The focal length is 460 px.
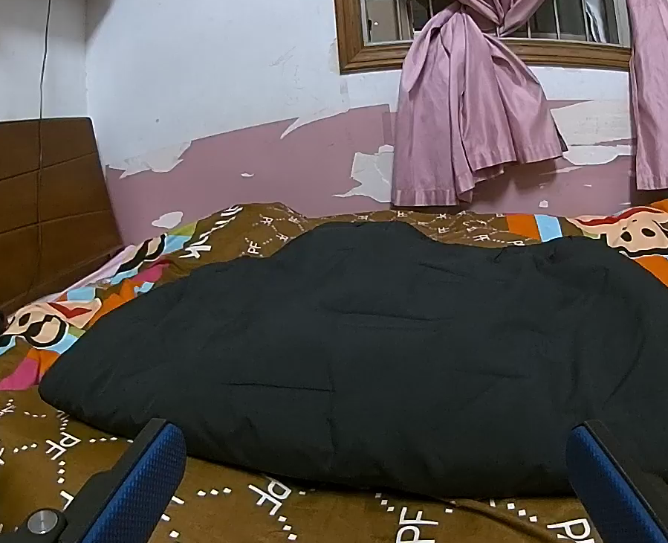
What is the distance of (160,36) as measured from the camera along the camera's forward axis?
1290 millimetres

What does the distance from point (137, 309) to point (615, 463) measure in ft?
1.337

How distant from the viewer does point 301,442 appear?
26.2 cm

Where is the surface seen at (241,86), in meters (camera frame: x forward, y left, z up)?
(1.307, 0.293, 0.566)

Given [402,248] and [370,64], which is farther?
[370,64]

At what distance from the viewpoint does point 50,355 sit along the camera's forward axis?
2.069 ft

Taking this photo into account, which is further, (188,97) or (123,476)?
(188,97)

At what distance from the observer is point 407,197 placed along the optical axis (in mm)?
1265

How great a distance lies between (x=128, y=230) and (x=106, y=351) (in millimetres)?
1310

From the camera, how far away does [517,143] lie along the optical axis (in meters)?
1.148

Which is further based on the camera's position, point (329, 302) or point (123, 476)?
point (329, 302)

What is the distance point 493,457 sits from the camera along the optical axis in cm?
23.3

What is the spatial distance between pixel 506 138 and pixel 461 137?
0.131 meters

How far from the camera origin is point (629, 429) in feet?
0.727

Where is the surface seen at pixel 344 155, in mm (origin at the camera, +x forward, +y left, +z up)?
(1323, -27, 341)

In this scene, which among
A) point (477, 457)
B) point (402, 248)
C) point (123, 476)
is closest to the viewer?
point (123, 476)

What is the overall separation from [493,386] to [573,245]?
9.22 inches

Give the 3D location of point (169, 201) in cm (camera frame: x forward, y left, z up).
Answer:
(145.1, 55.1, 23.4)

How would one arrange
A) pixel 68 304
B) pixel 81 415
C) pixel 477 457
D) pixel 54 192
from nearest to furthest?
pixel 477 457 < pixel 81 415 < pixel 68 304 < pixel 54 192

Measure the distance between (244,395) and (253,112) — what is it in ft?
3.953

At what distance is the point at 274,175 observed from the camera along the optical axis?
1.373m

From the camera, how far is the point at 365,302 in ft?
1.045

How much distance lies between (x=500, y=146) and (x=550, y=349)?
0.995 m
